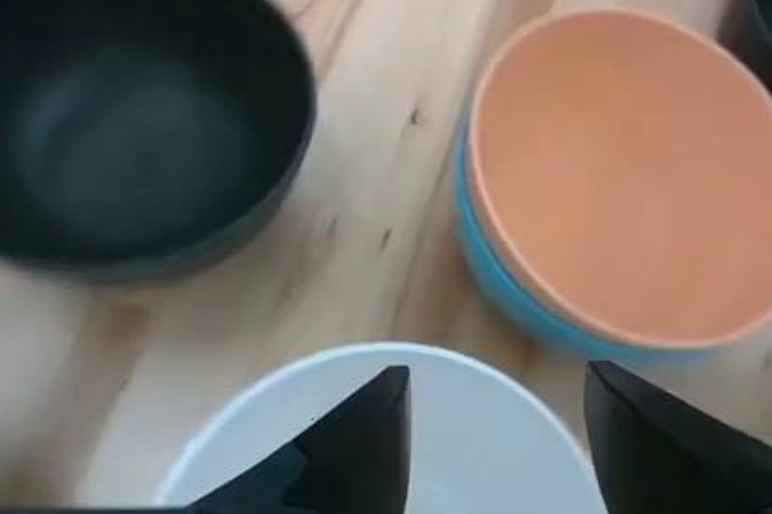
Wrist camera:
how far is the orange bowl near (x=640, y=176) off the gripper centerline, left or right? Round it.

Around 9 centimetres to the right.

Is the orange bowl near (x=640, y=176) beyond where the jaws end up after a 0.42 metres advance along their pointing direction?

no

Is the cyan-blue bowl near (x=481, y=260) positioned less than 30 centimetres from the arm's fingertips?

yes

